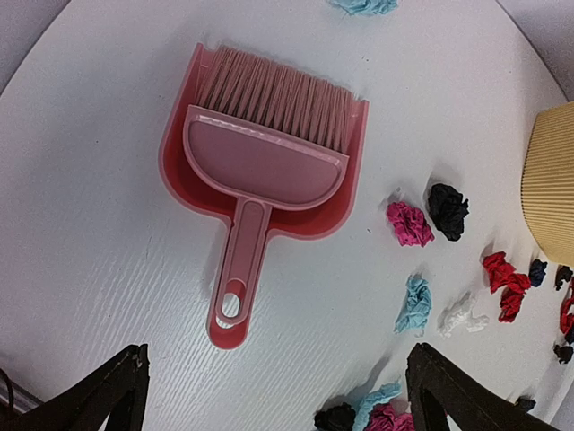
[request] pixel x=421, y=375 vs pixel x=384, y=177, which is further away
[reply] pixel x=384, y=177
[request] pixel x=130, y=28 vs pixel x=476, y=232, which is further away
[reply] pixel x=476, y=232
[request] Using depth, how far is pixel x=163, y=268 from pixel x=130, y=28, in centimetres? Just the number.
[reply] 19.5
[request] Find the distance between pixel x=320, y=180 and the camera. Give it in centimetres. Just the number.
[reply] 21.8
